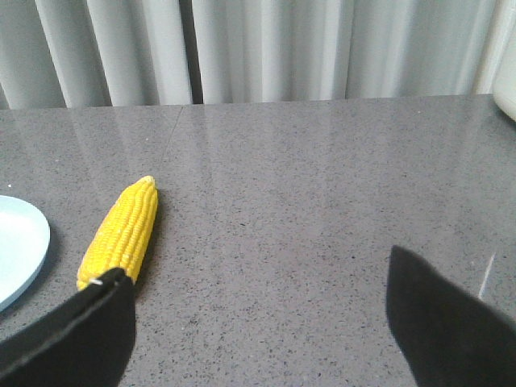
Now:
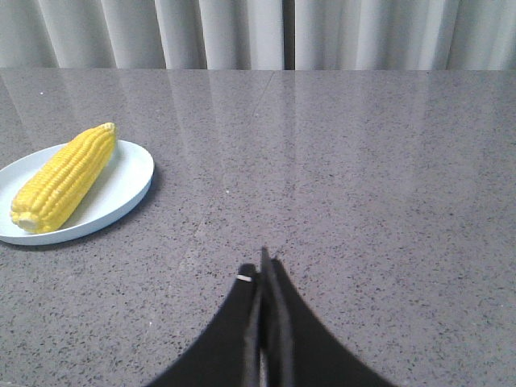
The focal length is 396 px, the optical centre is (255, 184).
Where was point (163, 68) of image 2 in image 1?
[62, 106]
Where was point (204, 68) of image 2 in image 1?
[108, 105]
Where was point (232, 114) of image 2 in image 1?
[140, 160]
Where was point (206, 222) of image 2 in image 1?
hidden
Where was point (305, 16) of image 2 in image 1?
[208, 52]
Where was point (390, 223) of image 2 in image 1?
[299, 274]
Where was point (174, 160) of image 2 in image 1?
[76, 221]
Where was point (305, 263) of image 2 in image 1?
[219, 331]
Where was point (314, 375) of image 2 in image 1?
on the gripper
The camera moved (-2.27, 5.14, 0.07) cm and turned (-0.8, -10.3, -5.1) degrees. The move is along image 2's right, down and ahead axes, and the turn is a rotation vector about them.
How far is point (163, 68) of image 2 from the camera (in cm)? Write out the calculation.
Match in image 1: (62, 106)
Lens distortion: small
Corrected for the turn = (62, 106) rotated by (0.8, 10.3, 5.1) degrees = (151, 93)
Disparity in y = 93 − 68 = 25 px
Pixels from centre = 93 − 184 = -91 px
Depth = (focal length × move down − pixels from centre × move ahead) / disparity = (396 × 5.14 − (-91) × 0.07) / 25 = (2035.44 − (-6.37)) / 25 = 2041.81 / 25 = 81.7 cm
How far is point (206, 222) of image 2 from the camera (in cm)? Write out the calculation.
Match in image 1: hidden, so can't triangulate
Depth ≈ 38.8 cm
